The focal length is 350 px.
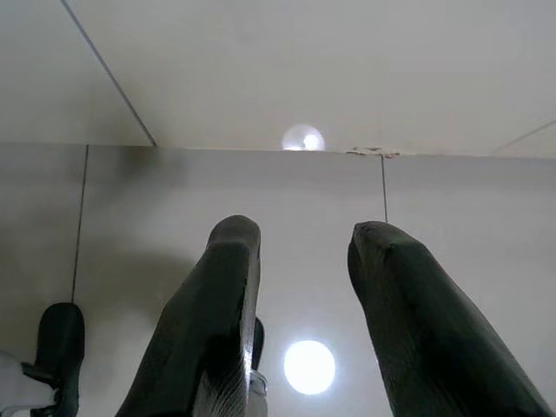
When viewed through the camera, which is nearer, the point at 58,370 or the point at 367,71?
the point at 367,71

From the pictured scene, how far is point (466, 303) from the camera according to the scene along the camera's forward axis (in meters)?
0.06

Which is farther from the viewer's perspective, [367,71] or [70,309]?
[70,309]

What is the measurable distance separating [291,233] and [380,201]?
0.19 m

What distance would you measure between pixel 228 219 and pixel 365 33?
28.2cm

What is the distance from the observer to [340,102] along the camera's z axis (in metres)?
0.44

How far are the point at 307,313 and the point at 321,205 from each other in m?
0.21

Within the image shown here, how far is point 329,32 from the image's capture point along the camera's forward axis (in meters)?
0.31

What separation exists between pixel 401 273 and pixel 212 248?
0.131ft

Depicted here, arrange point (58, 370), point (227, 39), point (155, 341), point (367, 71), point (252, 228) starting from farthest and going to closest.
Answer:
point (58, 370), point (367, 71), point (227, 39), point (252, 228), point (155, 341)

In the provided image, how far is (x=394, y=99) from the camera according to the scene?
1.430 feet

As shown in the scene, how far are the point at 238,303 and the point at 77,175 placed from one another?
70.3cm

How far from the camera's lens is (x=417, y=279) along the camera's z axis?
0.219 feet

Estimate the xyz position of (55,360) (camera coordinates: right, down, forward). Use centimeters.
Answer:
(-37.3, 26.1, 58.2)

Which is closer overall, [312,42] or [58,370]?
[312,42]

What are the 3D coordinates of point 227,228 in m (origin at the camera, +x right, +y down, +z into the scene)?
(-0.013, 0.006, 0.088)

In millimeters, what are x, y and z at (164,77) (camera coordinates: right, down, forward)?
(-124, -141, 383)

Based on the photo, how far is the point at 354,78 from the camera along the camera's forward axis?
0.39 meters

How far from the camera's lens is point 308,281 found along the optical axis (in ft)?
2.18

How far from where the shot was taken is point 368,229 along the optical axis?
0.09m

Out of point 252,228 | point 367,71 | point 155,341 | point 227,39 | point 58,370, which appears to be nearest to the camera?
point 155,341

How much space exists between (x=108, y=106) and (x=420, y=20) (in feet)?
1.25

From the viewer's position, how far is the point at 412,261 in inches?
2.77
